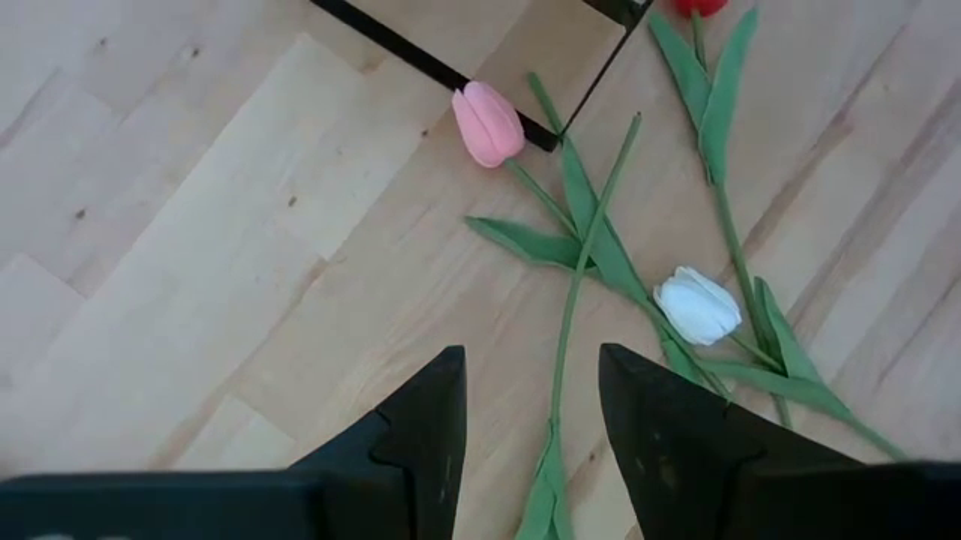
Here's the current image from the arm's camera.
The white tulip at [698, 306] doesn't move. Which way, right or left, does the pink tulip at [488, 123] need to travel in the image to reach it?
Right
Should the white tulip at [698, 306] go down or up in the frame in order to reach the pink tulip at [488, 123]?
Up
